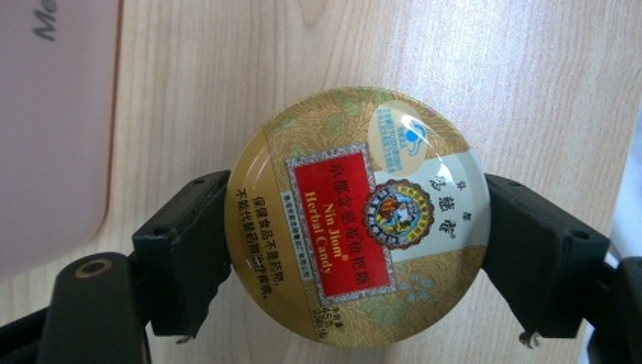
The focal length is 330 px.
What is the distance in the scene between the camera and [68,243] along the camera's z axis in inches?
4.70

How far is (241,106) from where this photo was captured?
129 millimetres

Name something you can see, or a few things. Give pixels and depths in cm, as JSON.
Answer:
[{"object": "red label", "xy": [356, 217], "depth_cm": 8.4}]

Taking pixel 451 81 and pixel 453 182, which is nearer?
pixel 453 182

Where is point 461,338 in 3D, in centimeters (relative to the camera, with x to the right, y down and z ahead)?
(5.7, 6.4, 13.3)

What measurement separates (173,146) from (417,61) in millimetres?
101

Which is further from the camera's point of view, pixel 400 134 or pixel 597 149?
pixel 597 149

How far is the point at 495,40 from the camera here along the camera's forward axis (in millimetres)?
121

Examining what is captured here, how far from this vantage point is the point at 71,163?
110 millimetres

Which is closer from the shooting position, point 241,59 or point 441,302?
point 441,302

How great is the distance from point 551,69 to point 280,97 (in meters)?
0.10

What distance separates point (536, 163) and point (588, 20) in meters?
0.05

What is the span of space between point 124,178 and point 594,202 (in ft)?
0.61

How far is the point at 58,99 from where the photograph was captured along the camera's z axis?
0.10 meters

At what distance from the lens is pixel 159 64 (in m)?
0.13

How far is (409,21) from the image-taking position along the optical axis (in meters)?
0.12

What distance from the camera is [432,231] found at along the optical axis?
0.08m

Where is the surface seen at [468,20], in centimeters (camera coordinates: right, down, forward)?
(5.5, -6.0, 12.1)
